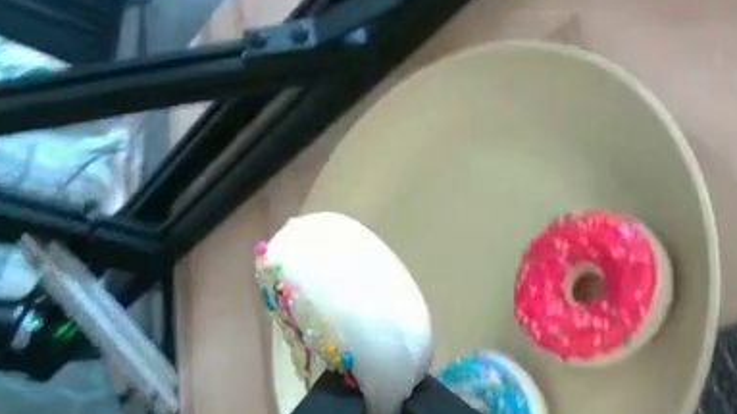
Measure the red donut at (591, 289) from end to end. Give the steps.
Physical size ~ 5.0 cm
Opposite edges: (514, 287), (670, 287)
Size in pixels = 670 - 514 = 156 px
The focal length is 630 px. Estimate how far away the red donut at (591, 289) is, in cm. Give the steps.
Distance from the camera = focal length * physical size / size in pixels = 630 * 5.0 / 156 = 20.2 cm
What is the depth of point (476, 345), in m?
0.240
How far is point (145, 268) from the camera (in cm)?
45.6
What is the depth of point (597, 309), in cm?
19.3
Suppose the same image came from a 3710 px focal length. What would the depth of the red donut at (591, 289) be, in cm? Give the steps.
Distance from the camera = focal length * physical size / size in pixels = 3710 * 5.0 / 156 = 118.9 cm
